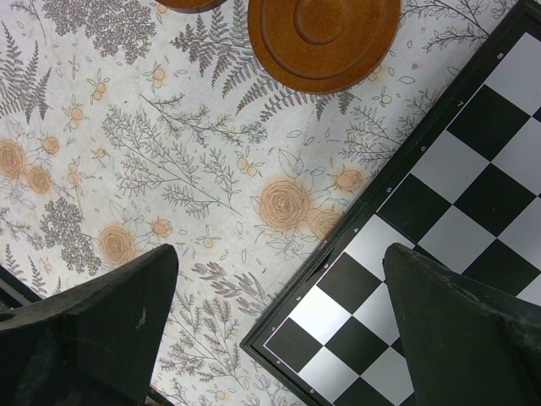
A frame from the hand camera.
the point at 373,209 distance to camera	10.1 in
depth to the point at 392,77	10.2 in
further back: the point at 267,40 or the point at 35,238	the point at 35,238
